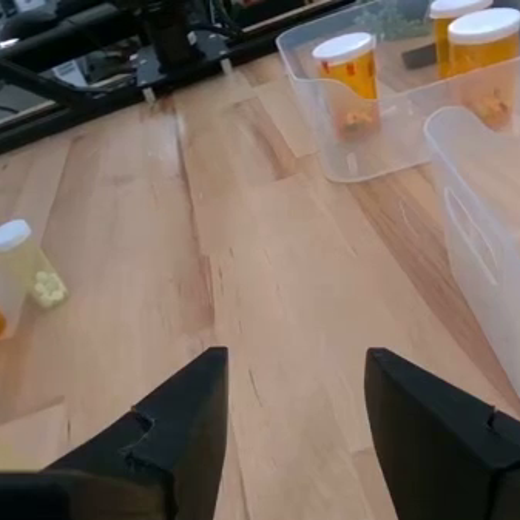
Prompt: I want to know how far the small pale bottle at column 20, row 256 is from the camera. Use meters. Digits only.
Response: 0.328

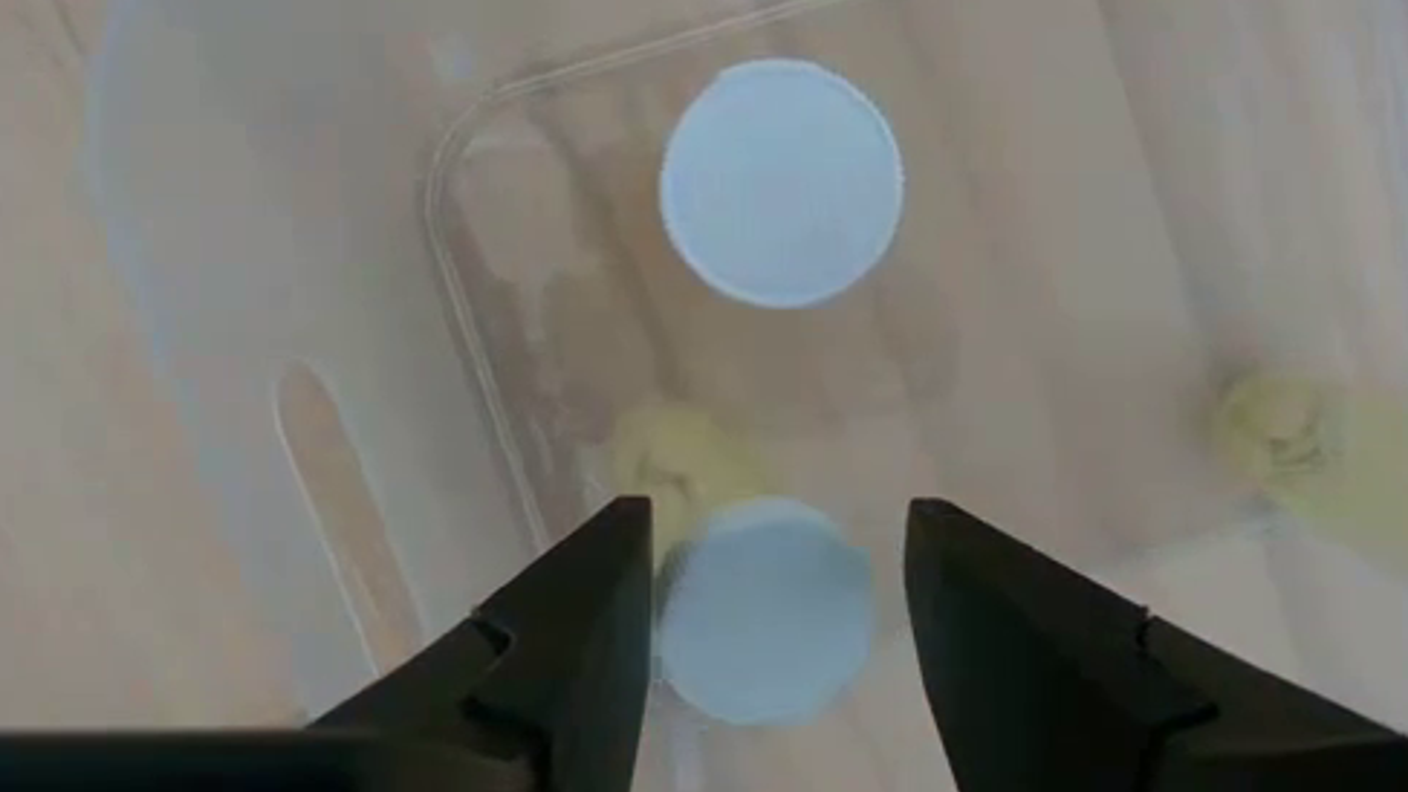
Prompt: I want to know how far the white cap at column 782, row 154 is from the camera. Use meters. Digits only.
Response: 0.100

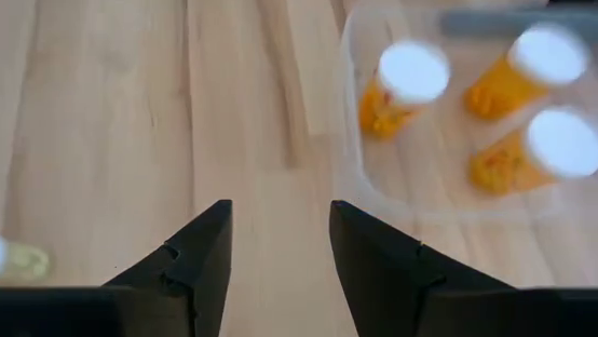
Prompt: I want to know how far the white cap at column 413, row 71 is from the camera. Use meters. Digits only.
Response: 0.226

